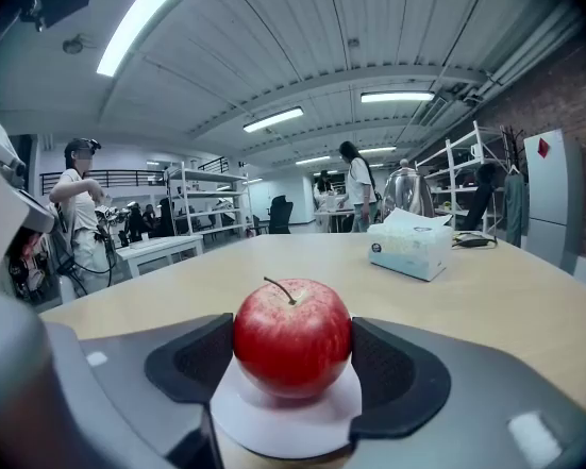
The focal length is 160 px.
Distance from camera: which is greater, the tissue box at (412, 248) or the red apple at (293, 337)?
The tissue box.
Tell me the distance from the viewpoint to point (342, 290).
0.23 metres.
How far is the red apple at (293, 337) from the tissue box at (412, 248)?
0.24 metres.
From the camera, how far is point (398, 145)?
4.27 metres.
